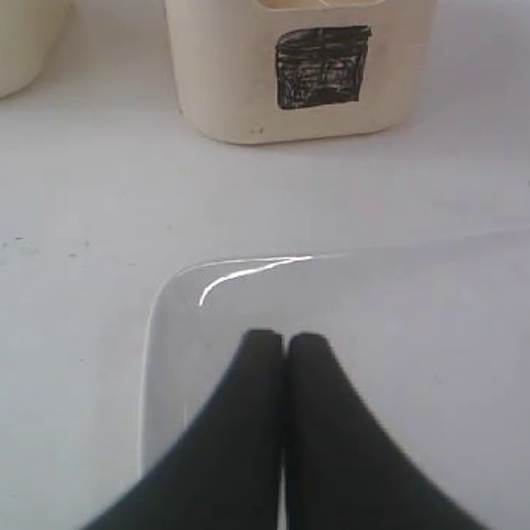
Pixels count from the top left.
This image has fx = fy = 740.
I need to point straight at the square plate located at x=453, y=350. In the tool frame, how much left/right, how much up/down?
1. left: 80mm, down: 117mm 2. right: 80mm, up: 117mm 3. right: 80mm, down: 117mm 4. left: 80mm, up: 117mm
3
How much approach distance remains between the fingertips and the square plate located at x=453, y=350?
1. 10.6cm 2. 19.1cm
2
